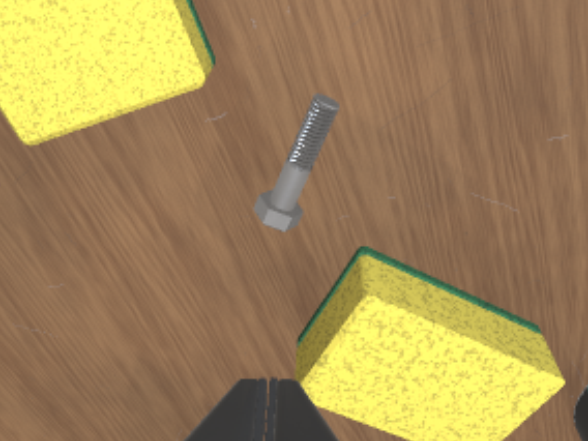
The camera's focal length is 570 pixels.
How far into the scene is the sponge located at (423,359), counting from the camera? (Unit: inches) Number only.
8.3
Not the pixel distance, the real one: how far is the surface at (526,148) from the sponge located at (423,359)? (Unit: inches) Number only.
3.4
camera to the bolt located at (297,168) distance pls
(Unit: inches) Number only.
7.9
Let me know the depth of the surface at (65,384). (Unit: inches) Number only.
10.9
